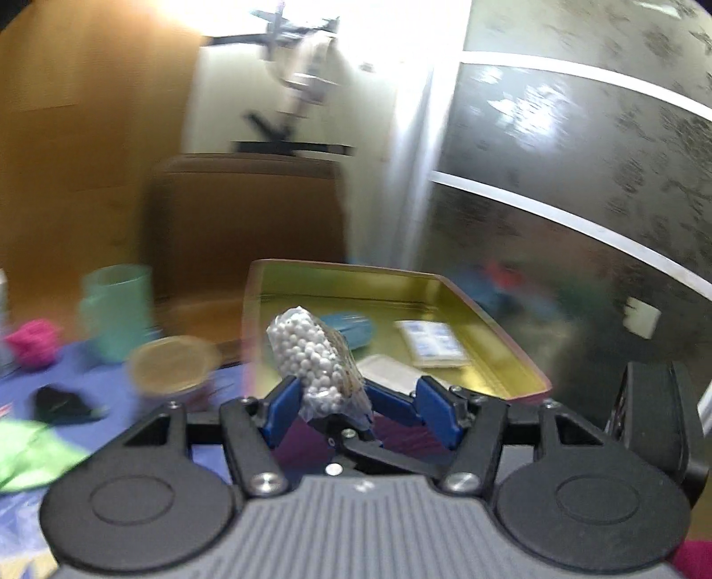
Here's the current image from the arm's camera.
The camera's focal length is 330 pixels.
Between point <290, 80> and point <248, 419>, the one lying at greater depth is point <290, 80>.
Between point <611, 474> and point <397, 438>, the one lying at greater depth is point <397, 438>.
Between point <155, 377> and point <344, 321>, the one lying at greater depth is point <344, 321>.
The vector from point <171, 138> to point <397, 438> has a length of 467 millimeters.
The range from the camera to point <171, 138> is 365 millimeters.
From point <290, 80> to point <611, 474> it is 529 millimeters.
